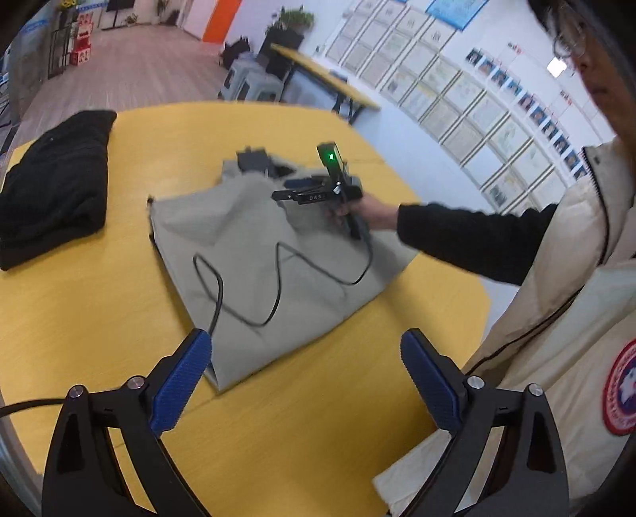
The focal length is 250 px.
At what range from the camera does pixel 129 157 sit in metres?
0.39

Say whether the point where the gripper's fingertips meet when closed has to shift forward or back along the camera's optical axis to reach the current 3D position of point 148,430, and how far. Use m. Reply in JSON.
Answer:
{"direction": "back", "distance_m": 0.085}

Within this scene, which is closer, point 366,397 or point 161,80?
point 366,397

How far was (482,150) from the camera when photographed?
1398 millimetres

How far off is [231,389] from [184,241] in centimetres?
23.2

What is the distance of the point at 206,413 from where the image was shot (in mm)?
258

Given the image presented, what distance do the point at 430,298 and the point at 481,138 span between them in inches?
65.10

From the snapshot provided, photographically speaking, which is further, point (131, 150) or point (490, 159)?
point (490, 159)

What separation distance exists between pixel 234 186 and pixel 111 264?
0.862ft

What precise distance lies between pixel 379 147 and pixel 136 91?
8.225ft

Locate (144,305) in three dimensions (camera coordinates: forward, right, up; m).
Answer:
(0.291, -0.238, -0.064)

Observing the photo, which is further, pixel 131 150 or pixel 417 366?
pixel 131 150

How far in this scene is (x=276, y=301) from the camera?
0.38 meters

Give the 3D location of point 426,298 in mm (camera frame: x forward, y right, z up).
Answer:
(587, 312, -97)

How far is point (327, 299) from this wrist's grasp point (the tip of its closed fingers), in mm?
301

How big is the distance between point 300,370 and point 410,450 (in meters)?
0.29

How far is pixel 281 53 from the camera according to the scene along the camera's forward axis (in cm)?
179.5

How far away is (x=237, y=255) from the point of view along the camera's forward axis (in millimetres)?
385

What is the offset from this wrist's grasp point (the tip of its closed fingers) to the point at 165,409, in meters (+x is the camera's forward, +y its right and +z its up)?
(-0.066, -0.051, -0.018)

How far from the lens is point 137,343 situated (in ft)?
0.86

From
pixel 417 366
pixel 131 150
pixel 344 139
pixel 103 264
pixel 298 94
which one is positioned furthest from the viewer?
pixel 298 94

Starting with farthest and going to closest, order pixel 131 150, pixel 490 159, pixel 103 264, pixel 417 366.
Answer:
1. pixel 490 159
2. pixel 131 150
3. pixel 103 264
4. pixel 417 366

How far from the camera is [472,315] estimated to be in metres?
0.68

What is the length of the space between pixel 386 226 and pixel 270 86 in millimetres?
1938

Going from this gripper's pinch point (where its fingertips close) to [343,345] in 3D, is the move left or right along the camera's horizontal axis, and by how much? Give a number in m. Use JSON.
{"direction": "right", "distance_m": 0.061}

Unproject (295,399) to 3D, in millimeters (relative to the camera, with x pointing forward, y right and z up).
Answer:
(322, -20, -207)

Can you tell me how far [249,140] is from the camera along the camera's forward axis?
59.7 cm
